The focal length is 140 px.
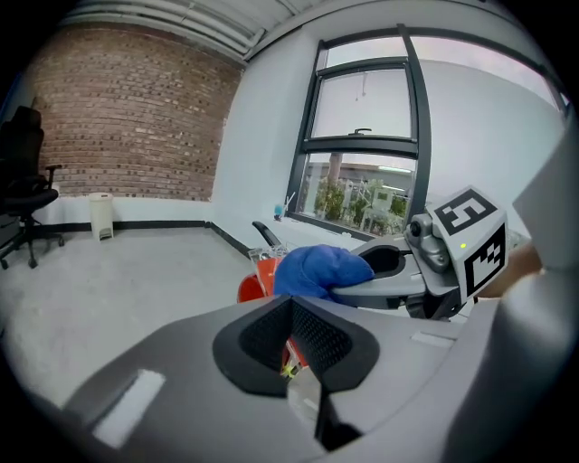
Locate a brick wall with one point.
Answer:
(128, 117)

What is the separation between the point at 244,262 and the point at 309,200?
0.757m

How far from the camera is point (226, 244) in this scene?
1309 mm

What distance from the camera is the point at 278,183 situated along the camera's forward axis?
104.2cm

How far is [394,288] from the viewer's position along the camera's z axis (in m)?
0.101

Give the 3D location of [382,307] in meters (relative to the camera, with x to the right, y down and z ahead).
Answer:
(0.096, 0.080, 0.112)

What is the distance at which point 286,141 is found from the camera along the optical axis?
972 mm

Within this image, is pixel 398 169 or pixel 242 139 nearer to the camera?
pixel 398 169

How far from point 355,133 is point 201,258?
149.2 cm

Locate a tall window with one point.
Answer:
(361, 155)

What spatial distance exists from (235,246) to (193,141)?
138.6 cm

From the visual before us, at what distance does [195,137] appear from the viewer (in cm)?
129.1

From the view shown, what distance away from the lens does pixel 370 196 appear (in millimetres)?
845

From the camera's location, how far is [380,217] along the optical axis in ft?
2.638

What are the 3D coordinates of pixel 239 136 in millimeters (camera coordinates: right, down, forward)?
(-513, -981, 1233)

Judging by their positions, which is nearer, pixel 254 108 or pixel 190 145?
pixel 254 108

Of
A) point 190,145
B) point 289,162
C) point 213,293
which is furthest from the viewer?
point 190,145

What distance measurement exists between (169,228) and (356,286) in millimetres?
1915

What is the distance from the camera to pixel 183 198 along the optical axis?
142.2 cm
